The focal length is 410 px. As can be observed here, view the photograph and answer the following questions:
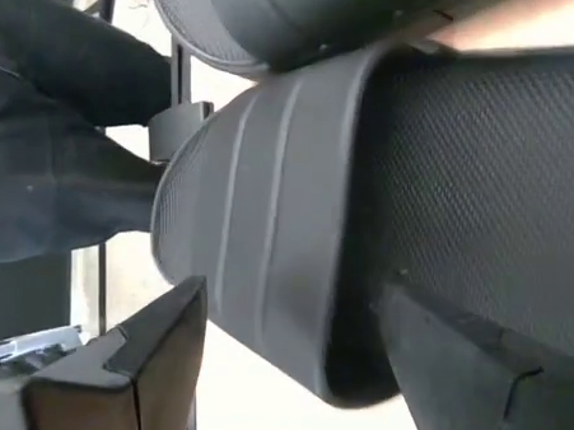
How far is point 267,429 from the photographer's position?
0.20m

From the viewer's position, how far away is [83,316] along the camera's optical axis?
6.430 feet

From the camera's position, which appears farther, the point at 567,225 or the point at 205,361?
the point at 205,361

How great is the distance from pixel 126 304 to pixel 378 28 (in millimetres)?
1806

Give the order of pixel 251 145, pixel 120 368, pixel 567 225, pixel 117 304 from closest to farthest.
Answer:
pixel 120 368 → pixel 567 225 → pixel 251 145 → pixel 117 304

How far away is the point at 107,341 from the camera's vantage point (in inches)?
2.54

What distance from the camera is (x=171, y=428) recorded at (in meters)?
0.07

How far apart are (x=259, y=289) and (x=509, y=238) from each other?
0.232 feet

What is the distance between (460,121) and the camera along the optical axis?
4.64 inches

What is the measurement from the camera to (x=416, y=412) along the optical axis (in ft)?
0.28

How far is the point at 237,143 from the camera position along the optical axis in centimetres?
14.0

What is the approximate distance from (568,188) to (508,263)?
0.89 inches

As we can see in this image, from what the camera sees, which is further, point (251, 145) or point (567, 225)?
point (251, 145)

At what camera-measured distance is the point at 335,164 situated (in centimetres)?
10.8

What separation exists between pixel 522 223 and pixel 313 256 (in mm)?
53

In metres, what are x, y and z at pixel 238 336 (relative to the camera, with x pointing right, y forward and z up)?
(-0.017, 0.139, -0.042)

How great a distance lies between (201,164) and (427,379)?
0.366ft

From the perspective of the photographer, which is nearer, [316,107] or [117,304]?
[316,107]

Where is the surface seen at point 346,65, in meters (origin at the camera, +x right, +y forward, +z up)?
(0.016, 0.113, 0.041)

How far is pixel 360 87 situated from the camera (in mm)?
107

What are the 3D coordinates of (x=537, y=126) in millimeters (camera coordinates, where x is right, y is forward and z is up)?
(61, 106, 22)

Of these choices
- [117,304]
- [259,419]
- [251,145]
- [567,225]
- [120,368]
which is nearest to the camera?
[120,368]
